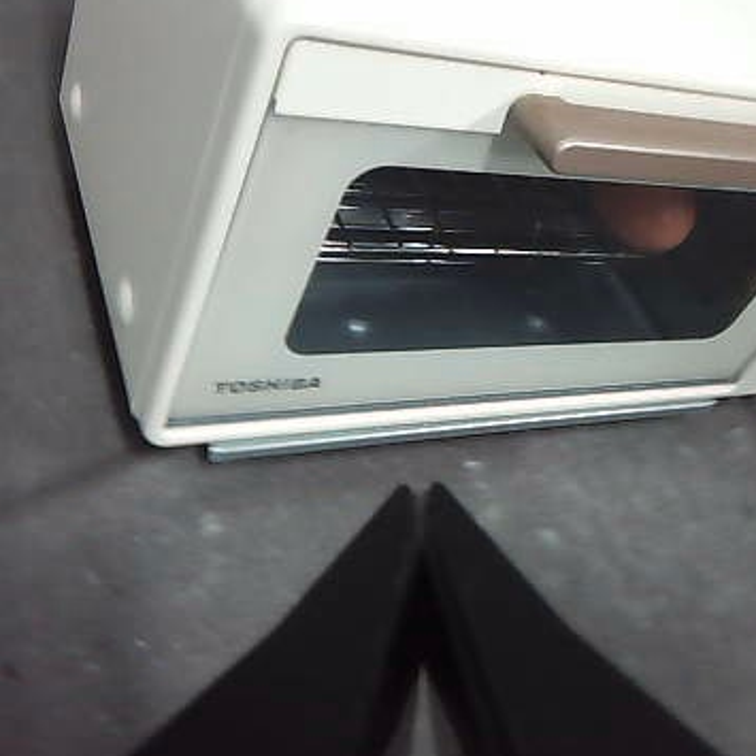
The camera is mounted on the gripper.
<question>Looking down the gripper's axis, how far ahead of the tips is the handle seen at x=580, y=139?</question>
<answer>~17.0 centimetres</answer>
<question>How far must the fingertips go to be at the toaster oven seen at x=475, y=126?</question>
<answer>~18.2 centimetres</answer>
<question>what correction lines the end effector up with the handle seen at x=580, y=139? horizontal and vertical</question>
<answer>right 4.4 centimetres / up 1.1 centimetres</answer>
